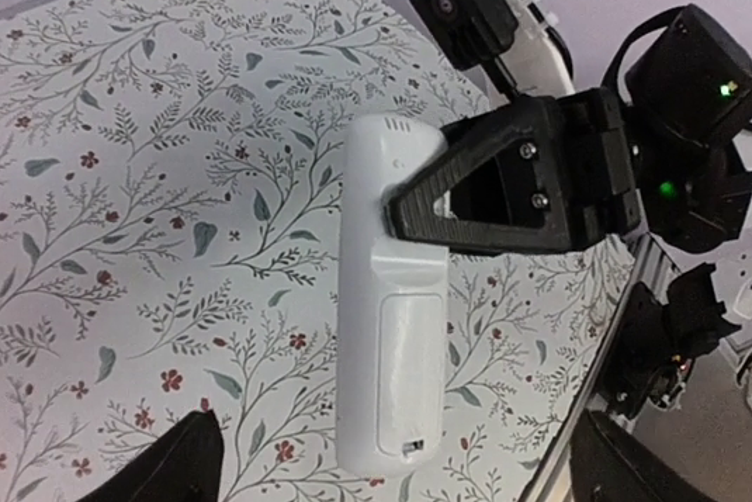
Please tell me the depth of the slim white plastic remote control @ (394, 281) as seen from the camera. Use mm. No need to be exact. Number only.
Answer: 167
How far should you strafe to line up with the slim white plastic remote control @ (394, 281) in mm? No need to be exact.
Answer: left: 1
